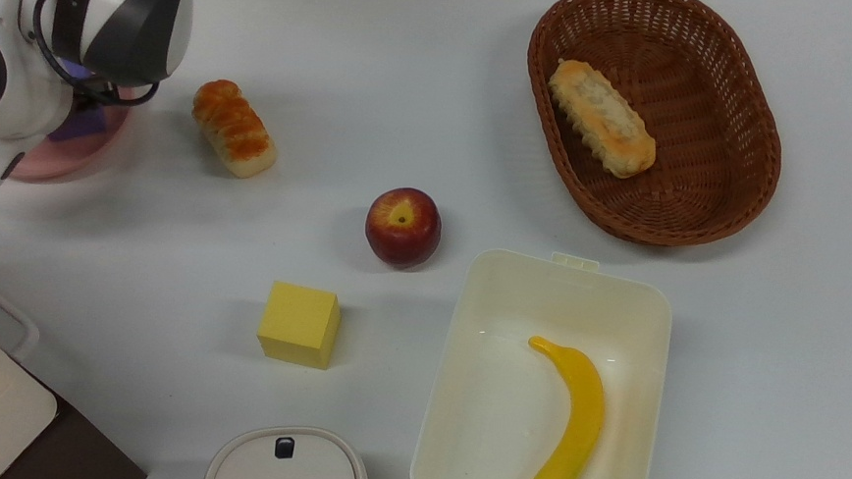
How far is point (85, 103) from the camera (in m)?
0.904
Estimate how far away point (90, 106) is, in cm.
91.1
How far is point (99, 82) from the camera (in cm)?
87.0
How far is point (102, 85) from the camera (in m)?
0.868
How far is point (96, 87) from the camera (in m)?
0.866
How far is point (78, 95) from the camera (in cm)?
85.0
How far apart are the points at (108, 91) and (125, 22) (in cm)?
23.3
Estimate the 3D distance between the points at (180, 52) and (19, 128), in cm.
13.7
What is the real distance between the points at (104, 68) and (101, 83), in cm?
20.2
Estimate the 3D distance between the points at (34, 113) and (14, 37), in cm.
6.4
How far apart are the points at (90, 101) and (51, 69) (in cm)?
18.8
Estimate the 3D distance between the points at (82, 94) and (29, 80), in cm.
22.1
